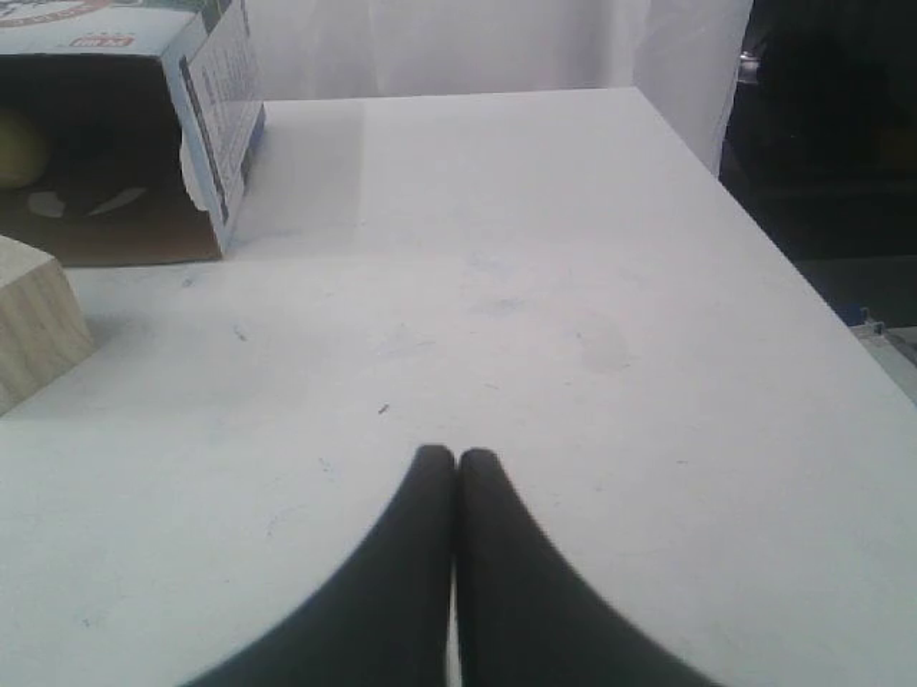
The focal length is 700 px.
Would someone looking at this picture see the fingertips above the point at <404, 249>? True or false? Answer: False.
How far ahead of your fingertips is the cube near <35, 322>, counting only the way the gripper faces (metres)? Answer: For the fingertips to be even with the cube near <35, 322>, the arm must advance 0.242m.
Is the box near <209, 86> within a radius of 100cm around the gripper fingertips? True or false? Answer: true
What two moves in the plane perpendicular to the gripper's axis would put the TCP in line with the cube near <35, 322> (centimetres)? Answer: In the end effector's frame, pointing the fingers straight at the cube near <35, 322> calls for a shift of 21.3cm left and 5.9cm down.
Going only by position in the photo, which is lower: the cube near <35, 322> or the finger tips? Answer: In the photo, the finger tips appear lower than the cube near <35, 322>.
